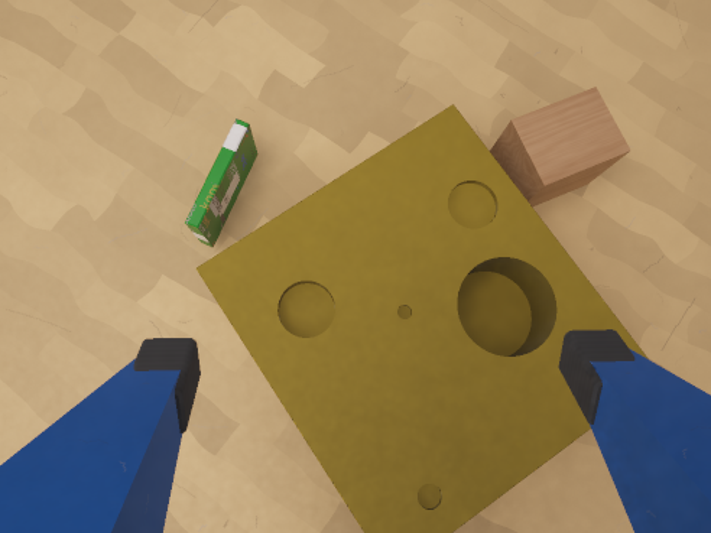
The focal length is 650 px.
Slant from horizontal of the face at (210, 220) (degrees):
89
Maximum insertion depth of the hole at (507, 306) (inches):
1.6
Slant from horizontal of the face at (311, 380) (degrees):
0
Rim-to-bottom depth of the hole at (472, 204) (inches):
0.2
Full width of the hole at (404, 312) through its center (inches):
0.3
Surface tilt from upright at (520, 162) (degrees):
0
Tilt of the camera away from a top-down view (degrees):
11
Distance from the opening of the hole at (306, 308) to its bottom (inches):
0.3
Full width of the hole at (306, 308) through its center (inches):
1.1
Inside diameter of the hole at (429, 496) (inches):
0.5
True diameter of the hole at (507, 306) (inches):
2.0
